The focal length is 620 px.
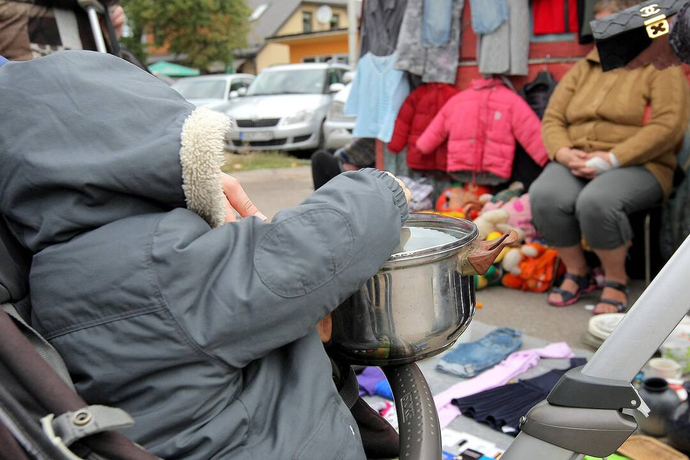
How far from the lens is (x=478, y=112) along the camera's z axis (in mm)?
4691

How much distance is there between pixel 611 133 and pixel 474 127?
3.98 feet

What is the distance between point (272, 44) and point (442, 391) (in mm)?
29115

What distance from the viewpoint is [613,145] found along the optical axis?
366 centimetres

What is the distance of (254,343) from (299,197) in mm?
6067

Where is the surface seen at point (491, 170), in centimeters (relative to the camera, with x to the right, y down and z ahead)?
(109, -45, 465)

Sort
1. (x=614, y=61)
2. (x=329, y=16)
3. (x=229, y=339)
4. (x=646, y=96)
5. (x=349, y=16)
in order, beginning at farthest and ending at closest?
(x=329, y=16) → (x=349, y=16) → (x=646, y=96) → (x=614, y=61) → (x=229, y=339)

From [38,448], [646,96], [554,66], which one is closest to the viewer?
[38,448]

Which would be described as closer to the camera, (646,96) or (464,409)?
(464,409)

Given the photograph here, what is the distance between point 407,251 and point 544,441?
1.46 ft

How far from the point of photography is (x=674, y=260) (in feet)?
3.72

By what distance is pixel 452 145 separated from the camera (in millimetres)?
4852

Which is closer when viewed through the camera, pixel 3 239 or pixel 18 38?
pixel 3 239

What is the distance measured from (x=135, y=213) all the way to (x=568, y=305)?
3246 mm

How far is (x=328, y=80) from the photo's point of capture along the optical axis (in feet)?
35.2

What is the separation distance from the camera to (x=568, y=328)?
3439mm

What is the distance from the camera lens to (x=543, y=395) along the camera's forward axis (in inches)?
104

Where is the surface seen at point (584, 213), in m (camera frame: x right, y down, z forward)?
(1.33, -0.09, 3.45)

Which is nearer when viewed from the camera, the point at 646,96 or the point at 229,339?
the point at 229,339

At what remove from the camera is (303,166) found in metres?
9.59

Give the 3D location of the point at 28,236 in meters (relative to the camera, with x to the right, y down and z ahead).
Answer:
(-0.52, 0.01, 1.03)

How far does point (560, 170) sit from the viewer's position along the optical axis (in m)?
3.79

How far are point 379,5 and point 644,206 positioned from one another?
10.1ft
